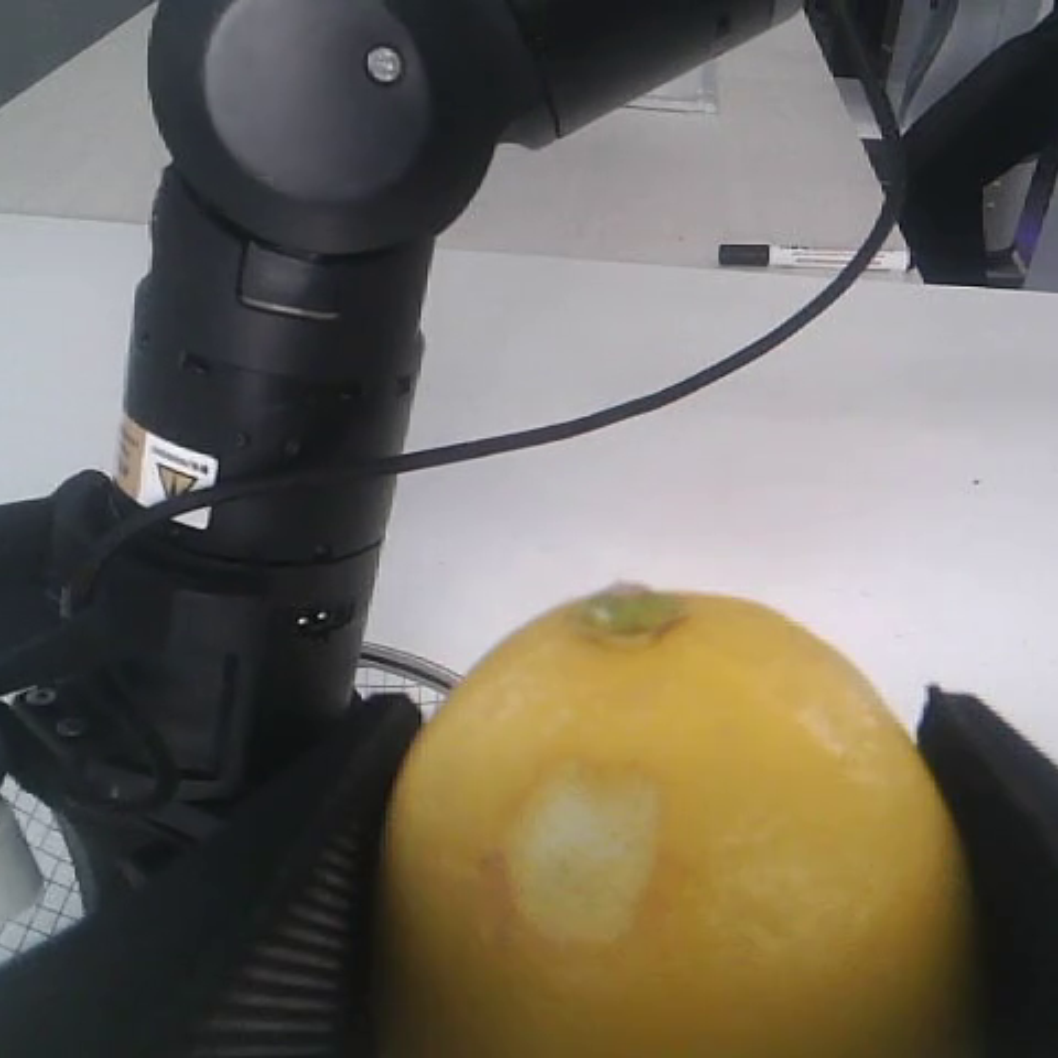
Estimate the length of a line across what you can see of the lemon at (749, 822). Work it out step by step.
Actual size ≈ 4.8 cm
Edges: (391, 822), (948, 822)
Apparent size = 948 - 391 = 557 px
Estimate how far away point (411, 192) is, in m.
0.212
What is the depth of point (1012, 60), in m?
1.759
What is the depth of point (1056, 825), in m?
0.087
